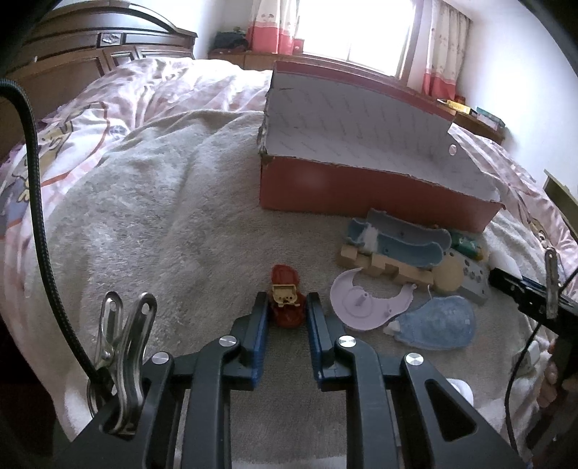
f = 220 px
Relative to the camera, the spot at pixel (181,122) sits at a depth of 250 mm.
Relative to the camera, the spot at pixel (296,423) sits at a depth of 85 mm.
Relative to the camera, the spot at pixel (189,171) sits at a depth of 182 mm.
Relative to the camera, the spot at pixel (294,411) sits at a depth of 89 mm.
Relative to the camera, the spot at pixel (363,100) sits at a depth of 233 mm.
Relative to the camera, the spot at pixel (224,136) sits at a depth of 235 mm.
